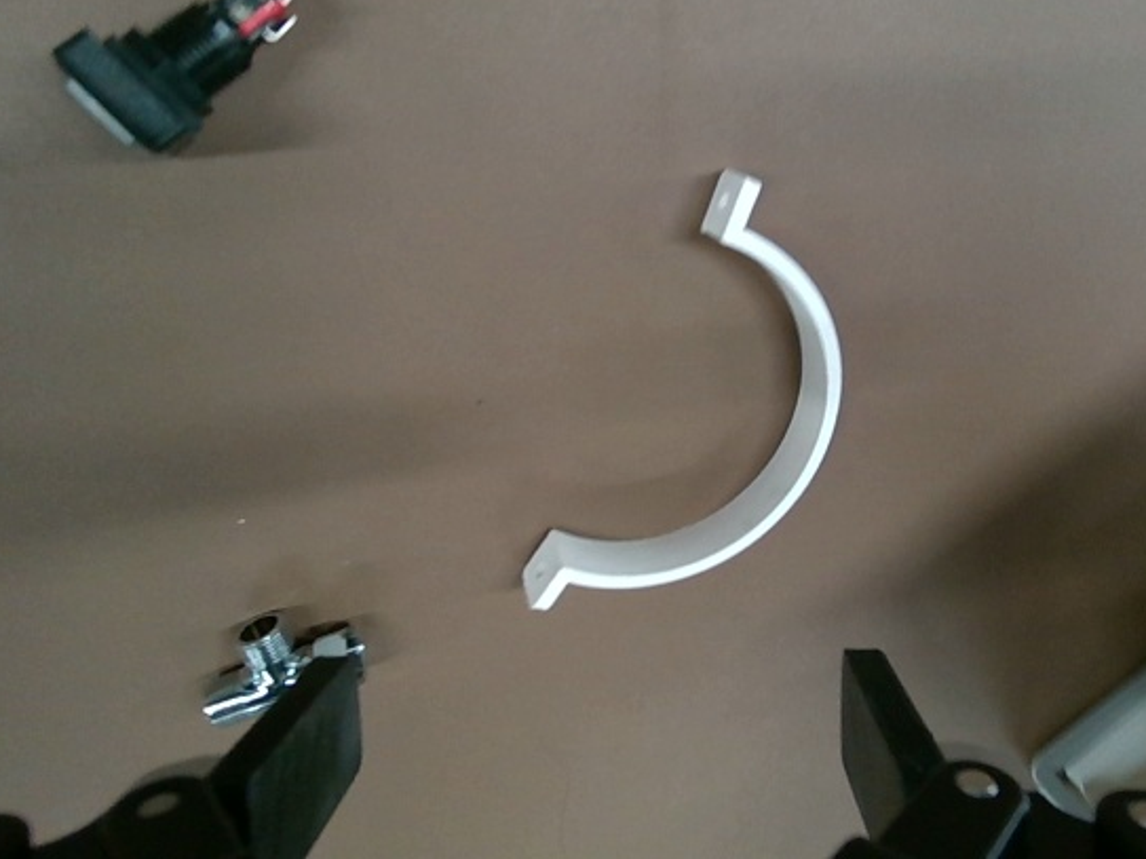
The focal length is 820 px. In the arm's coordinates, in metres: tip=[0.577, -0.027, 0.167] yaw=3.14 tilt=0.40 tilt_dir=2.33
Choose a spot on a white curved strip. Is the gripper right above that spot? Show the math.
White curved strip: pixel (784, 473)
Where the gripper would land: (503, 368)
Gap right in the picture: about 0.115 m
Gap up in the picture: about -0.061 m
Picture right, in the arm's axes = (cos(yaw), sin(yaw)) = (cos(3.14), sin(3.14)) = (-1.000, 0.002)
Picture up, in the arm's axes = (-sin(yaw), cos(yaw)) = (-0.002, -1.000)
Move = gap right * picture right + gap up * picture up = 0.115 * (-1.000, 0.002) + (-0.061) * (-0.002, -1.000) = (-0.115, 0.061) m
New position = tip + move = (0.577, -0.027) + (-0.115, 0.061) = (0.462, 0.034) m
Distance to move = sqrt((-0.115)^2 + 0.061^2) = 0.130 m
Lined up (within 0.02 m)? 0.130 >= 0.02, so no
